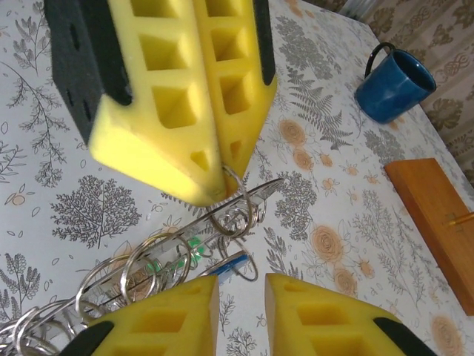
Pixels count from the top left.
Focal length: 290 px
Q: Width of the mug near (393, 84) greater than 7 inches?
A: nope
Q: What's the z-distance of the mug near (393, 84) from the camera?
A: Looks like 16.8 inches.
Q: Estimate how far from the lens the green key near (194, 248) is.
A: 9.4 inches or so.
